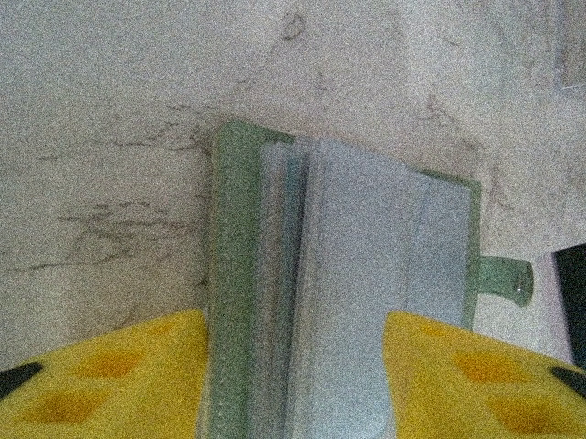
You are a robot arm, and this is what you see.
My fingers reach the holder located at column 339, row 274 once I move 1.3 centimeters to the right, 0.4 centimeters up and 1.8 centimeters forward.
